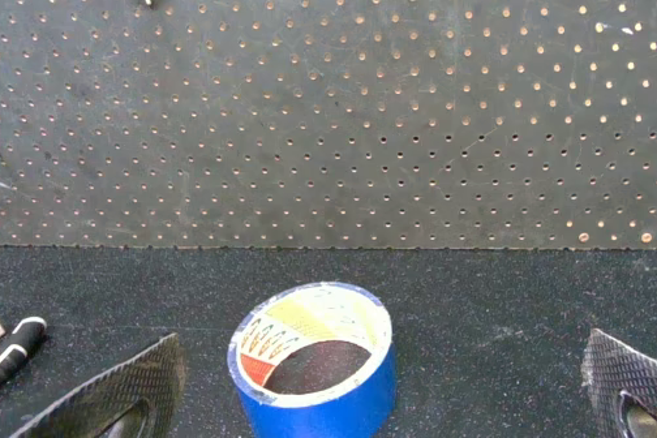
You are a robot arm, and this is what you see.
Query: Judging by the camera image, is 'the gripper is not to the right of the tape roll at pixel (x=310, y=348)' false or true?
Result: False
Query: If the wrist camera were remounted upside down, on which side of the tape roll at pixel (x=310, y=348) would the gripper show up in its photos, right or left?
Result: Left
